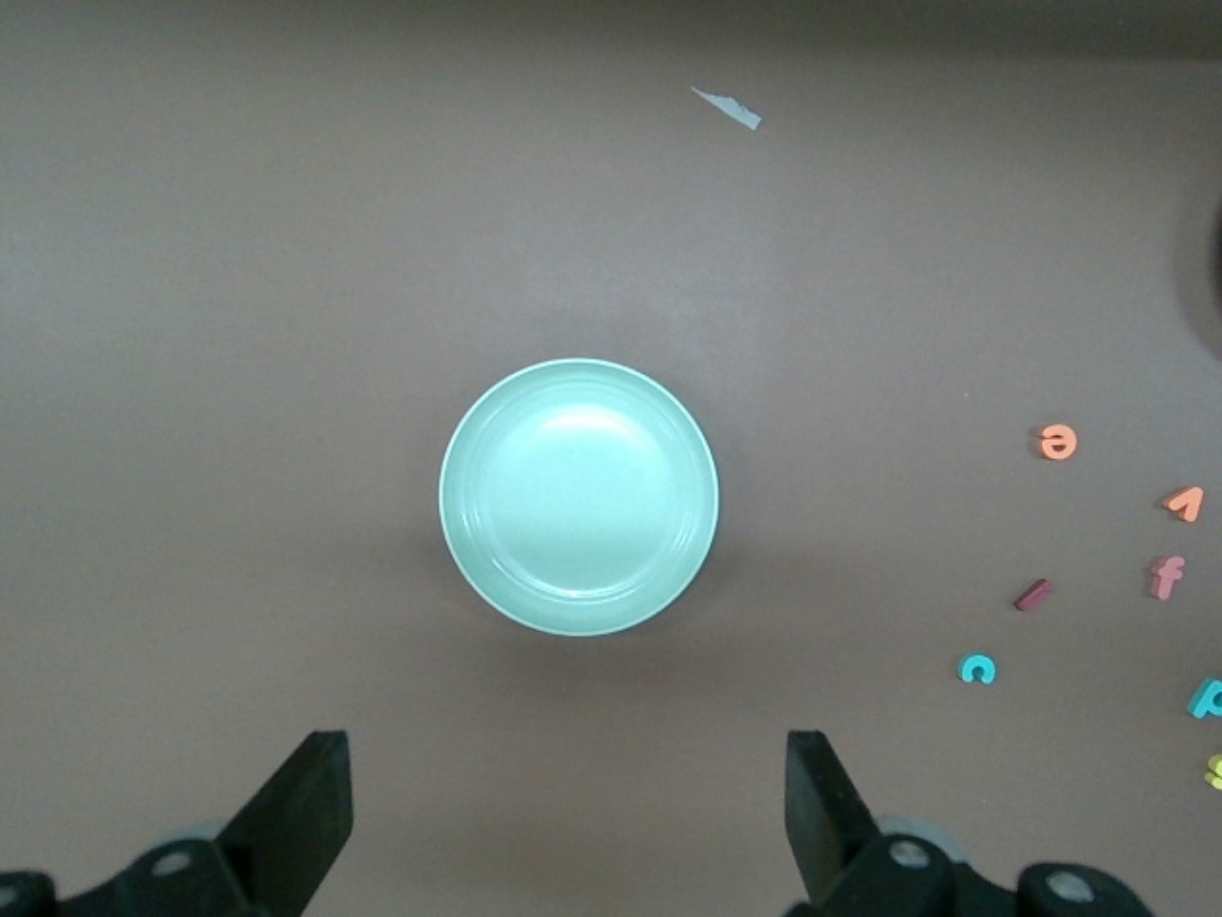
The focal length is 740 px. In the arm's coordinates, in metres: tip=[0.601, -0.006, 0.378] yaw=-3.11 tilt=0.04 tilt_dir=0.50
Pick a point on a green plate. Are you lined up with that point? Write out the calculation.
Green plate: pixel (579, 472)
Where the gripper would land: (620, 498)
Error right in the picture ≈ -0.028 m
Error up in the picture ≈ 0.019 m
Picture right, in the arm's axes = (cos(yaw), sin(yaw)) = (cos(-3.11), sin(-3.11)) = (-1.000, -0.032)
Picture up, in the arm's axes = (-sin(yaw), cos(yaw)) = (0.032, -1.000)
Move = error right · picture right + error up · picture up = -0.028 · (-1.000, -0.032) + 0.019 · (0.032, -1.000) = (0.029, -0.018) m
Target = tip + move = (0.601, -0.006) + (0.029, -0.018) = (0.630, -0.024) m
Distance to move = √(0.029² + (-0.018)²) = 0.034 m
Lined up (within 0.02 m)? 0.034 ≥ 0.02, so no
